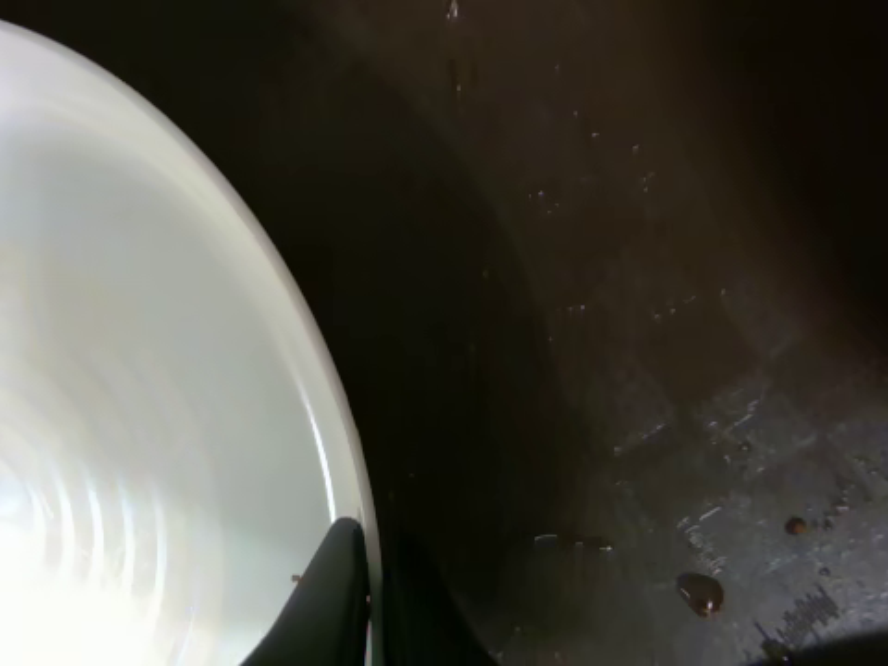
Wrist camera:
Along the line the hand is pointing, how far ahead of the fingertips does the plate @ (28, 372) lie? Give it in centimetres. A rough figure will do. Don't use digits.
Four centimetres.
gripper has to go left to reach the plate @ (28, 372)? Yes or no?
Yes.
